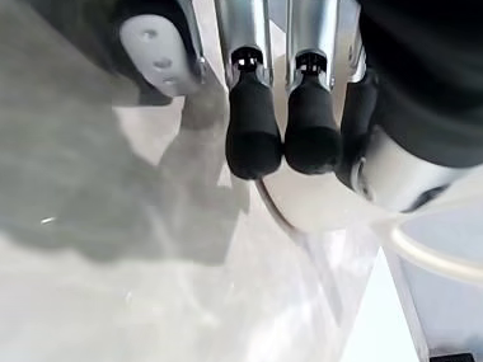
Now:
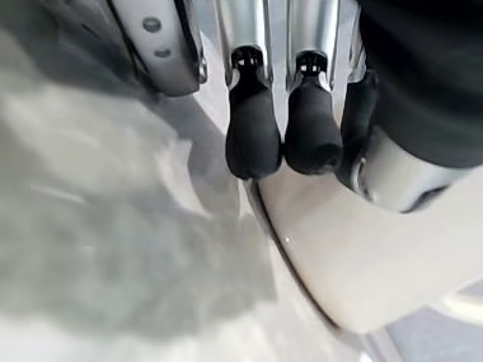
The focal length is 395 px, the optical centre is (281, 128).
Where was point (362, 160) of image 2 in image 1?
on the gripper
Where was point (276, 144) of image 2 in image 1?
on the gripper
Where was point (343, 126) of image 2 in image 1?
on the gripper
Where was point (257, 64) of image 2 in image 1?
on the gripper
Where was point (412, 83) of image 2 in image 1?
on the gripper
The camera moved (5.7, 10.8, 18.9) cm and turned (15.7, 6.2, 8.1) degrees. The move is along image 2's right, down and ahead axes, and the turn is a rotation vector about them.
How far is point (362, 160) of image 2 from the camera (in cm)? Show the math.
In image 1: it moves with the camera, so can't triangulate
Estimated depth ≈ 11.0 cm
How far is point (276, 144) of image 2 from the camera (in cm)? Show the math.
In image 1: it moves with the camera, so can't triangulate
Estimated depth ≈ 12.4 cm
